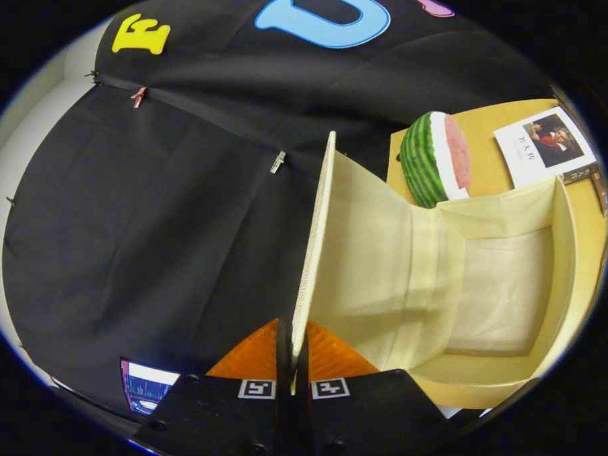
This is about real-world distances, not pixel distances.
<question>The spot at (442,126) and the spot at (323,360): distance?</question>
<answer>55.0 centimeters.</answer>
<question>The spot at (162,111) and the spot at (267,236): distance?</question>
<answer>84.6 centimeters.</answer>
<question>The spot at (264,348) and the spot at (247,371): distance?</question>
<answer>2.6 centimeters.</answer>
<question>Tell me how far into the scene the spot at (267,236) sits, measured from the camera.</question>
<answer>92.9 centimeters.</answer>
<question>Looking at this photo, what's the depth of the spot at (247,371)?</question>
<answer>7.9 centimeters.</answer>
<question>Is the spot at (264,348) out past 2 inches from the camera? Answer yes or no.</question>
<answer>Yes.</answer>
